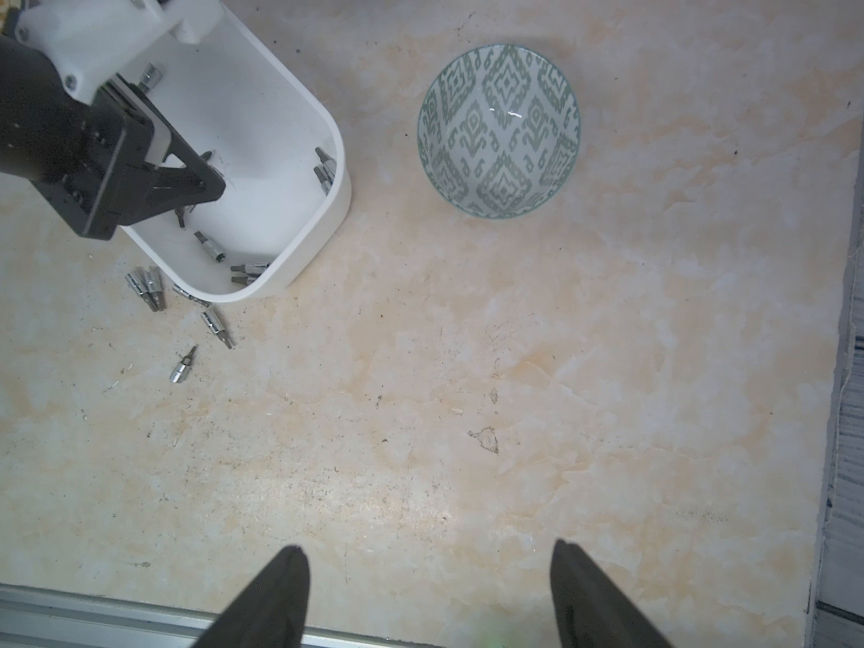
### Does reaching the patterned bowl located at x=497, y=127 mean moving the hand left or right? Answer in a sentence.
With the gripper as reference, the patterned bowl located at x=497, y=127 sits to the right.

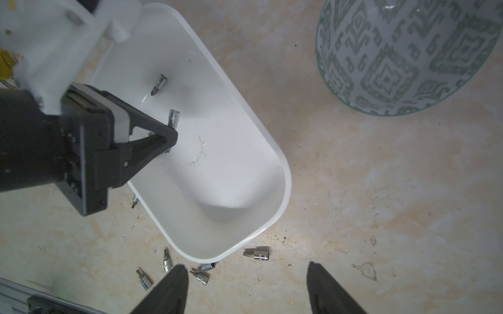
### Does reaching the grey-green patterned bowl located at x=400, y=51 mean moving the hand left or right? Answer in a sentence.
With the gripper as reference, the grey-green patterned bowl located at x=400, y=51 sits to the right.

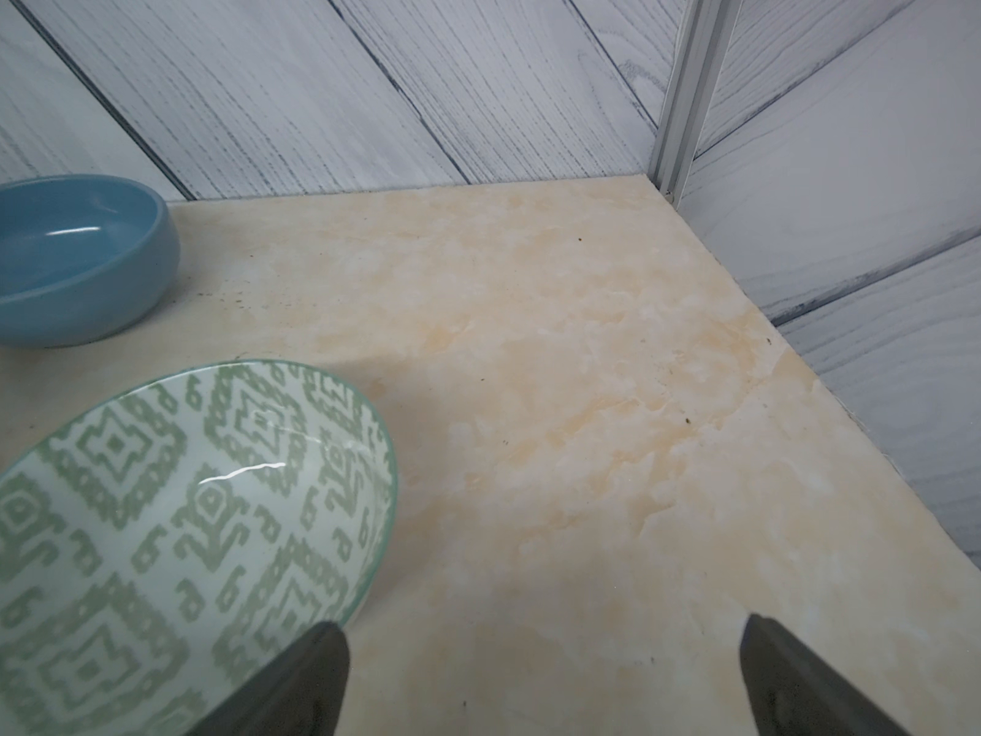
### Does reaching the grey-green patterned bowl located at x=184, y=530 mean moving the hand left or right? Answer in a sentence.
With the gripper as reference, the grey-green patterned bowl located at x=184, y=530 sits to the left.

